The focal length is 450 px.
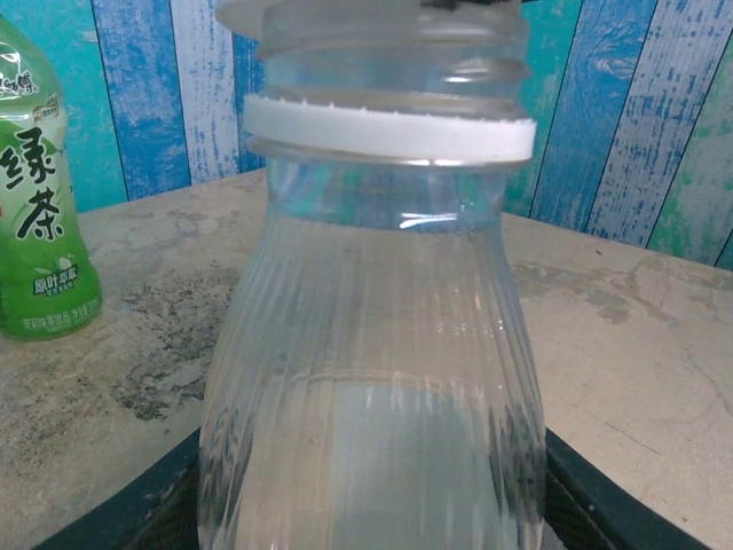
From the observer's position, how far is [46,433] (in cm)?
23.4

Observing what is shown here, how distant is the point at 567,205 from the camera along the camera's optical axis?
644 mm

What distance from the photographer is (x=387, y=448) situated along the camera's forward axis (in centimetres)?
6.9

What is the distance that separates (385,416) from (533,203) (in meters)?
0.661

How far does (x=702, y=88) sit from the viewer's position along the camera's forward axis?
0.516m

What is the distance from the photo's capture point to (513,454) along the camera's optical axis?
7.3 cm

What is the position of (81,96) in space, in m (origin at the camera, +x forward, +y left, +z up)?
(0.483, 0.314, 0.195)

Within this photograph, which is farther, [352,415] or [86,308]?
[86,308]

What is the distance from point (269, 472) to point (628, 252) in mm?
579

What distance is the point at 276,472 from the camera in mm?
67

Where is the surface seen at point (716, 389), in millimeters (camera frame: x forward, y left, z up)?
(317, -250, -81)

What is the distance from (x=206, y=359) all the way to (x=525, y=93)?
555 millimetres

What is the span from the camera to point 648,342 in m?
0.365

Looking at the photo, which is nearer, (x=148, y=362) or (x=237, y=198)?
(x=148, y=362)

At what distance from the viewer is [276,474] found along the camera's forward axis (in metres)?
0.067

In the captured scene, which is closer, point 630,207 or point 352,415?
point 352,415

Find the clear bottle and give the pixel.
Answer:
[372,379]

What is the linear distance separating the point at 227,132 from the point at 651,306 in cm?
58.9
